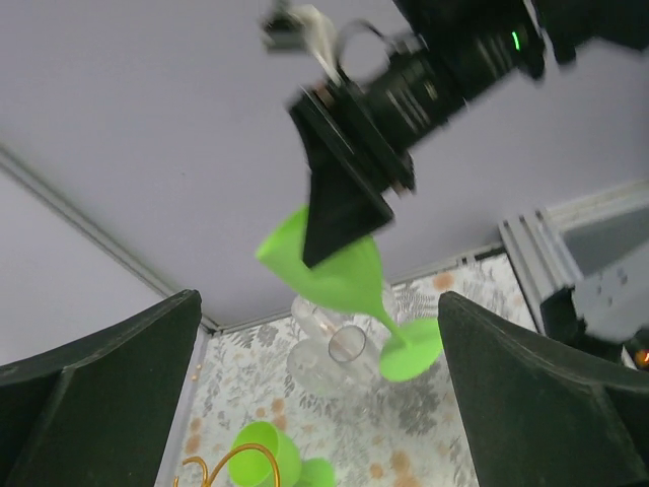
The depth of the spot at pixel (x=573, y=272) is 64.1 centimetres.
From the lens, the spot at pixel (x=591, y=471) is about 6.8 centimetres away.
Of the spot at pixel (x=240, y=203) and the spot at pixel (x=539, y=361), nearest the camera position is the spot at pixel (x=539, y=361).
